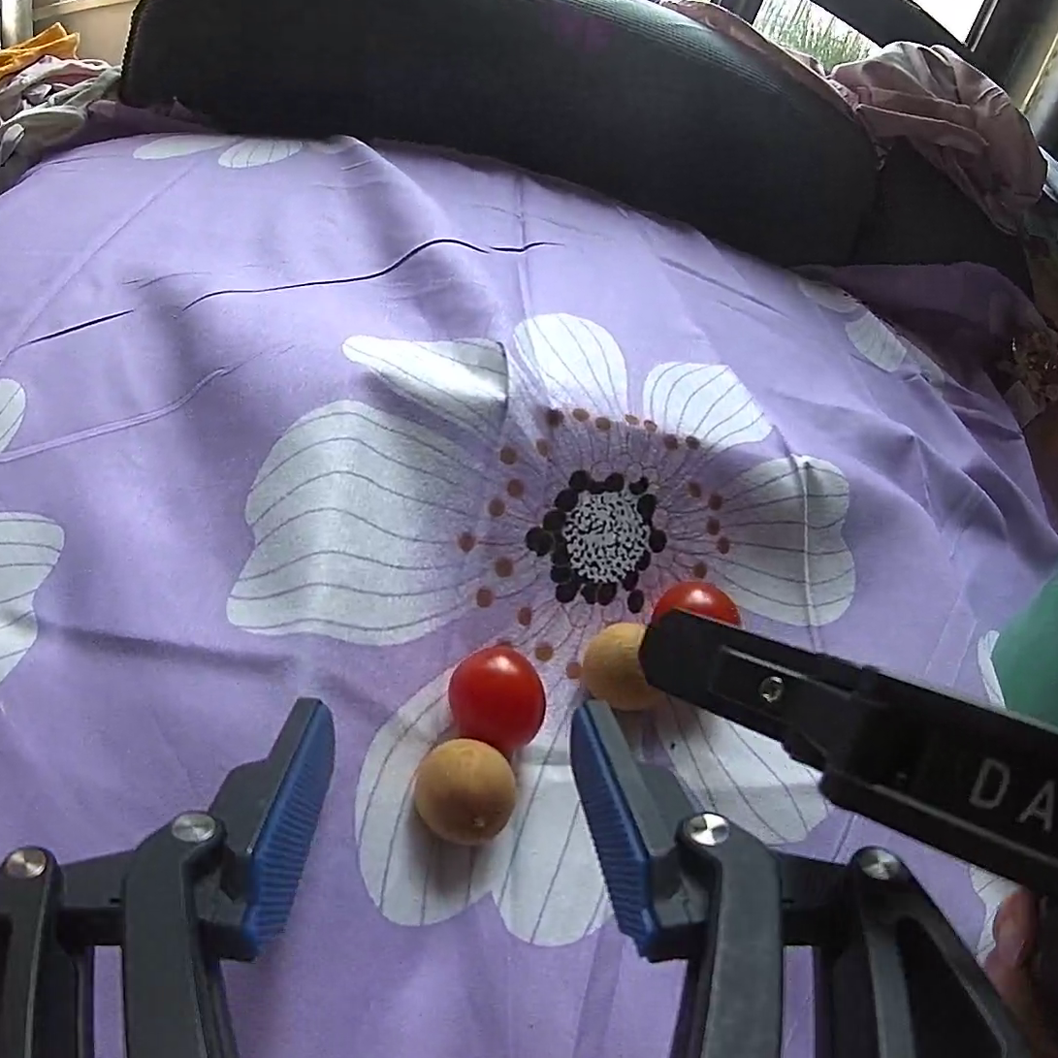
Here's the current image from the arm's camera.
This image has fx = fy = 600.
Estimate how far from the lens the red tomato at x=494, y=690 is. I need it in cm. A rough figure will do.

14 cm

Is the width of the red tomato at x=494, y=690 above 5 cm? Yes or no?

no

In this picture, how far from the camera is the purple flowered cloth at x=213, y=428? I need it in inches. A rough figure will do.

7 in

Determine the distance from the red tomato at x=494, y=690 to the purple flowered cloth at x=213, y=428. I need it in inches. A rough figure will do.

5 in

